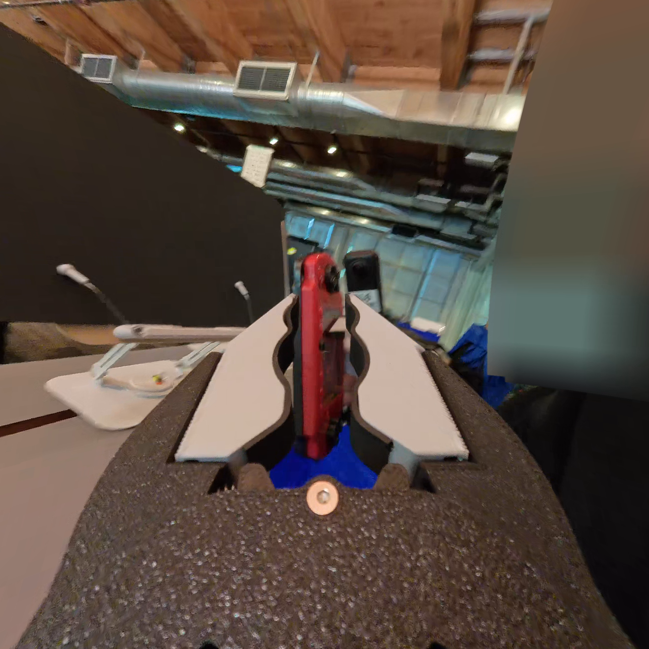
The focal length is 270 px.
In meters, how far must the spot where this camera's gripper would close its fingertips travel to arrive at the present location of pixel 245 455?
0.101

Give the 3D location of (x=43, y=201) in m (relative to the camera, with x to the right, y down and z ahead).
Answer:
(-0.282, -0.123, 0.273)

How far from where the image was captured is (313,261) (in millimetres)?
183

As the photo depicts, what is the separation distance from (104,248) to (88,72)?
5486mm

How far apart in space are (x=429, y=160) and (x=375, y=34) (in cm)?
169.1

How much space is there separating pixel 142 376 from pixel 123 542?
1.734ft

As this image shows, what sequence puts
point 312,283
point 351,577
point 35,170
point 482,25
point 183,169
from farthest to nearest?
1. point 482,25
2. point 183,169
3. point 35,170
4. point 312,283
5. point 351,577

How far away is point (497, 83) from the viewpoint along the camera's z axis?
259.3 centimetres

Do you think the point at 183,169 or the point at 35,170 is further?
the point at 183,169

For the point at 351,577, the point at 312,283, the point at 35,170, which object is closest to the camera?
the point at 351,577

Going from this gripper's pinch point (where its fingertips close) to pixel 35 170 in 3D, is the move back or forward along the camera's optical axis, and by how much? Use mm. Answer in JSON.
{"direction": "forward", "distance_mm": 117}

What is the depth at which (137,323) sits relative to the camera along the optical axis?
13.29 inches

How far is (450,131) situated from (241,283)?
2.827 m

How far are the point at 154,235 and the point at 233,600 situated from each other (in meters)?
0.422

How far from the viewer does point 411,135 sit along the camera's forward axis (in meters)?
2.630

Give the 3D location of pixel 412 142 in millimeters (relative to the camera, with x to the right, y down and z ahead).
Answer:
(1186, -2448, 3669)

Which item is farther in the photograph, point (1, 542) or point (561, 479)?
point (561, 479)

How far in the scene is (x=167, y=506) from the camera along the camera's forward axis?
2.12 inches

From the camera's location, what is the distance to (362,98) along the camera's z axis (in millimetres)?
2538

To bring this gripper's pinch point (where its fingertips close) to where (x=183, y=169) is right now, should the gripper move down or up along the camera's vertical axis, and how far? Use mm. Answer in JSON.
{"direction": "up", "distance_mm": 220}

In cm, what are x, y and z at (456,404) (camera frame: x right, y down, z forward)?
(3.7, 2.2, 7.6)

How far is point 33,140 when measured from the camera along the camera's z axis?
0.889ft

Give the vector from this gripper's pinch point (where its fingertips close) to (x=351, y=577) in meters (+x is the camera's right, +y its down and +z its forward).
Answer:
(0.004, 0.054, -0.110)

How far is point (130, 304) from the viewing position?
333 millimetres

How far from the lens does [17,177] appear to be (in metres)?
0.259

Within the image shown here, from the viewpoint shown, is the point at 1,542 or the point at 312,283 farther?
the point at 1,542

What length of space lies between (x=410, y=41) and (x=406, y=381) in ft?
12.417
